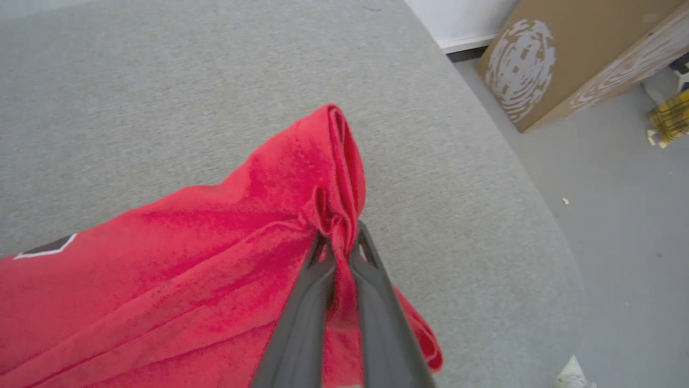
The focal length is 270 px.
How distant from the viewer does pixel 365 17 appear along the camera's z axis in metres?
0.28

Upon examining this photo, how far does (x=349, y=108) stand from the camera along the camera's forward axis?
224mm

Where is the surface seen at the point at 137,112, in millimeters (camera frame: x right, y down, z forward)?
(-155, -61, 196)

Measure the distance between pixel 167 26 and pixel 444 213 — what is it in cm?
30.0

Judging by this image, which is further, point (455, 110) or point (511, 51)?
point (511, 51)

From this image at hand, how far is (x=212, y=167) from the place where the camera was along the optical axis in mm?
185

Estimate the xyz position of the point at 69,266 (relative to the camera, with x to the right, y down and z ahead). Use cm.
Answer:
(-14.3, 3.8, 13.2)

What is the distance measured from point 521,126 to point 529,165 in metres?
0.10

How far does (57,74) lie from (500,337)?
1.302ft

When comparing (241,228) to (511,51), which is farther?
(511,51)

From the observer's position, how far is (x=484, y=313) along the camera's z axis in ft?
0.59

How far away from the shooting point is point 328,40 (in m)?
0.26

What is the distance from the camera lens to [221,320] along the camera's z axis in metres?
0.13

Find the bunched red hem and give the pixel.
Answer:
(337, 177)

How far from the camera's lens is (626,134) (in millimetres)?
700

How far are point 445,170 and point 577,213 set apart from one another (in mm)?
627

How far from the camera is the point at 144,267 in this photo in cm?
13.6

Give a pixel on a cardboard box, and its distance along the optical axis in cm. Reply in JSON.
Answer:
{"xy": [566, 59], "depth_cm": 53.0}

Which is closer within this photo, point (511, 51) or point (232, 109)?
point (232, 109)
